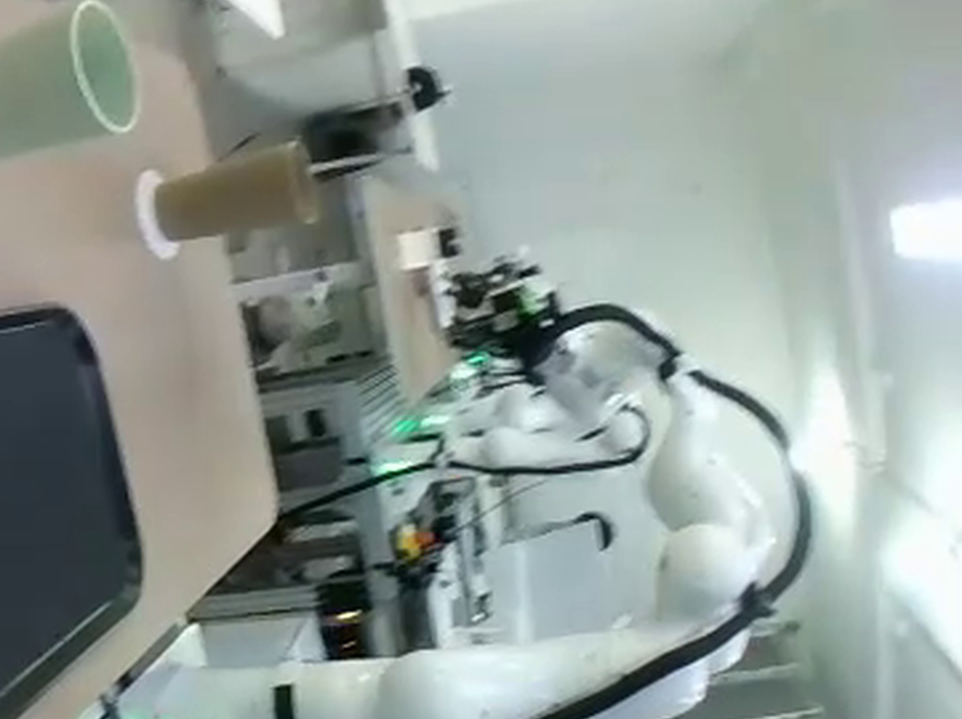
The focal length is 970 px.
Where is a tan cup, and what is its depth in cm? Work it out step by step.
Pixel: (259, 187)
Edge pixels: (229, 159), (240, 230)
Size in the image = sqrt((240 - 229)^2 + (230 - 159)^2) = 72 px
Real size ≈ 7.4 cm
Distance = focal length * real size / size in the image = 970 * 7.4 / 72 = 99.7 cm
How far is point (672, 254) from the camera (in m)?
5.45
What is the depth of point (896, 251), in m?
3.33
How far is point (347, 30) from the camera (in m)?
3.80
